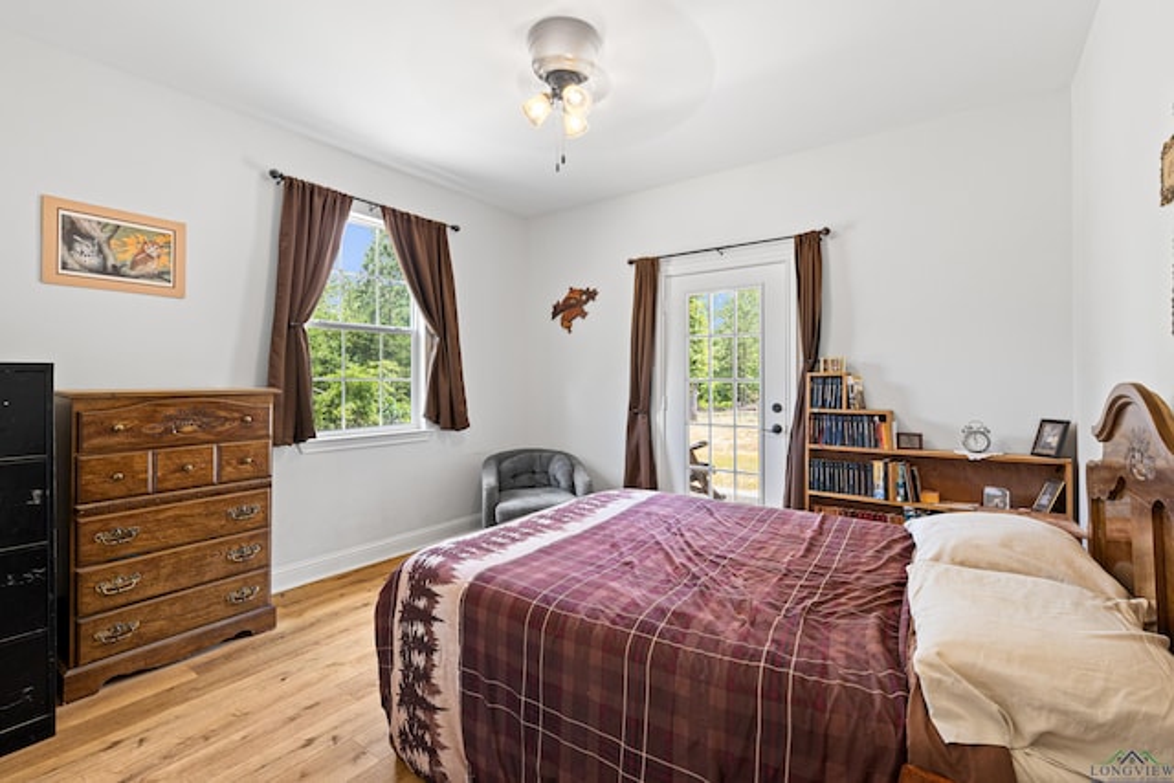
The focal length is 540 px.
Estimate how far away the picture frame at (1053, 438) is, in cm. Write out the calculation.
Endpoints: (1055, 419), (1046, 457)
Actual size: about 20.2 cm
Apparent size = sqrt((1055 - 1046)^2 + (457 - 419)^2) = 39 px
Distance from the camera = focal length * actual size / apparent size = 540 * 20.2 / 39 = 279.7 cm
